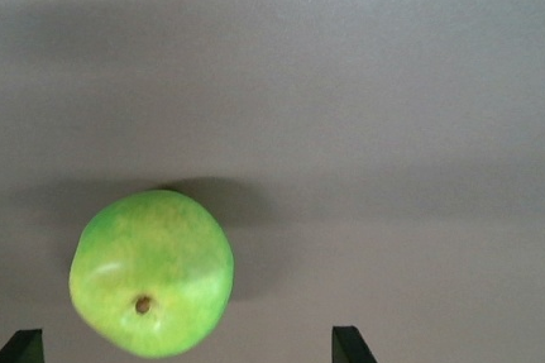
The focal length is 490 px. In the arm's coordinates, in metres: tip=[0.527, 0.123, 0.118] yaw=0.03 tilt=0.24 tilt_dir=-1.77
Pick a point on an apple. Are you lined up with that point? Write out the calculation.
Apple: pixel (151, 276)
Going straight down, the gripper lands at: (203, 233)
Error right in the image ≈ -0.022 m
Error up in the image ≈ -0.012 m
Image right, in the arm's axes = (cos(yaw), sin(yaw)) = (cos(0.03), sin(0.03)) = (1.000, 0.030)
Image up, in the arm's axes = (-sin(yaw), cos(yaw)) = (-0.030, 1.000)
Move = error right × image right + error up × image up = -0.022 × (1.000, 0.030) + (-0.012) × (-0.030, 1.000) = (-0.022, -0.013) m
Target = tip + move = (0.527, 0.123) + (-0.022, -0.013) = (0.505, 0.110) m
Distance to move = √((-0.022)² + (-0.013)²) = 0.026 m
Lined up (within 0.02 m)? 0.026 ≥ 0.02, so no
